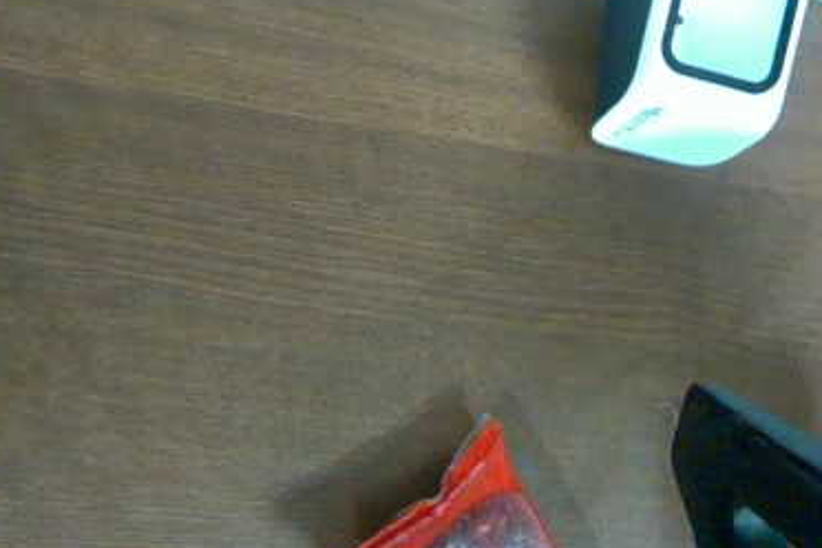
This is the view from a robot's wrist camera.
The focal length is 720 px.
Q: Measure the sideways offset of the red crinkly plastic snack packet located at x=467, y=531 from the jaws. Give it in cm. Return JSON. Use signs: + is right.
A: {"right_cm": 6.4}
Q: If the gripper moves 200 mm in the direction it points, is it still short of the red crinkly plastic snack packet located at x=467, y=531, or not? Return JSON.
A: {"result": false}
